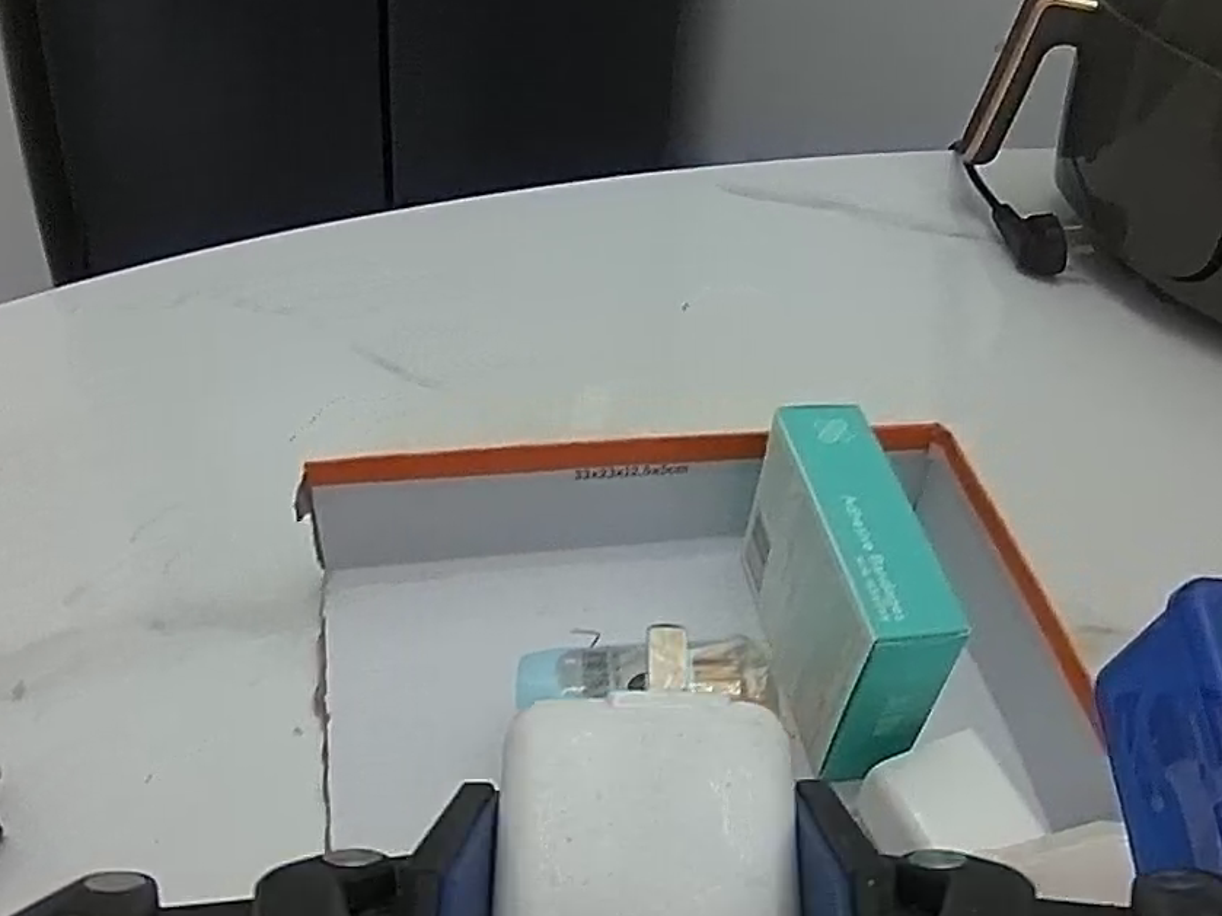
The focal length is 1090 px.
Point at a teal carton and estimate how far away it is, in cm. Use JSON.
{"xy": [855, 587], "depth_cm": 29.6}
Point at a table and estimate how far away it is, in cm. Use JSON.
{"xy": [98, 440], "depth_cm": 42.1}
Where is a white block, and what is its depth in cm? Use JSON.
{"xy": [950, 800], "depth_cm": 30.2}
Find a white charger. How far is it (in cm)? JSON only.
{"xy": [643, 851], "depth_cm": 13.3}
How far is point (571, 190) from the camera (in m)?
0.594
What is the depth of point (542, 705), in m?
0.147
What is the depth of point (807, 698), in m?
0.334
